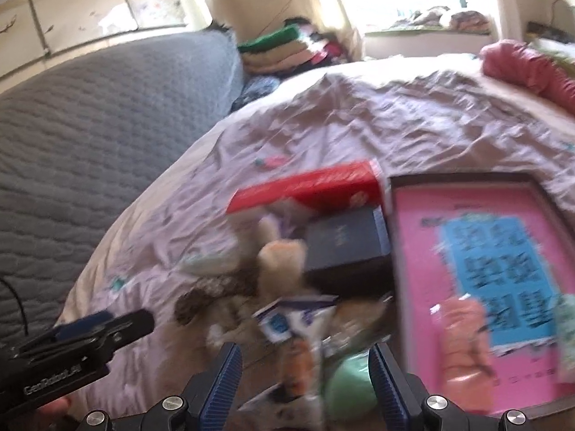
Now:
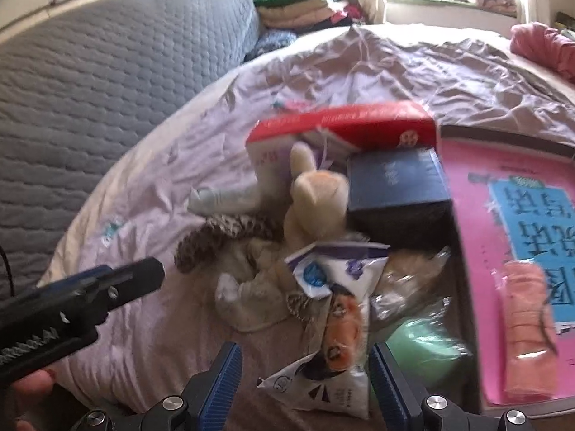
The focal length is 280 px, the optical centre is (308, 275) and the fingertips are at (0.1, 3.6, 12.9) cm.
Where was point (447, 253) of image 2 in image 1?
[389, 297]
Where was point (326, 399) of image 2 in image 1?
[290, 418]
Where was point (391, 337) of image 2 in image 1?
[338, 369]
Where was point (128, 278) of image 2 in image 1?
[128, 324]
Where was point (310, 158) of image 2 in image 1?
[273, 230]
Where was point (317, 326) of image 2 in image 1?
[280, 363]
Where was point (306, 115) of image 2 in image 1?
[275, 183]
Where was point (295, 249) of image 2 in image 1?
[264, 304]
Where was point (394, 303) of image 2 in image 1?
[341, 342]
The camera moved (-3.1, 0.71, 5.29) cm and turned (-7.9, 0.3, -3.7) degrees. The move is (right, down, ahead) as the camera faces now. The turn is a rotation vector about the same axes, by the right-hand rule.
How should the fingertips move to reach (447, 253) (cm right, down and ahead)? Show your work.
Match in image 1: (389, 297)
Lens distortion: too large to triangulate
Estimated depth ≈ 17.6 cm
Right of the camera ≈ 9.6 cm
Down from the camera ≈ -1.6 cm
Offset = (right, down, depth) − fingertips = (9.6, -1.6, 17.6) − (0.1, 3.6, 12.9) = (9.5, -5.2, 4.7) cm
Between the fingers? no
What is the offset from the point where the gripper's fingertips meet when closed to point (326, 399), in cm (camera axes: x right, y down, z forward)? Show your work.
Match in image 1: (290, 418)
Lens distortion: too large to triangulate
Estimated depth ≈ 15.2 cm
Right of the camera ≈ 1.1 cm
Down from the camera ≈ 7.2 cm
Offset = (right, down, depth) − fingertips = (1.1, 7.2, 15.2) − (0.1, 3.6, 12.9) = (1.0, 3.6, 2.3) cm
Between the fingers? no
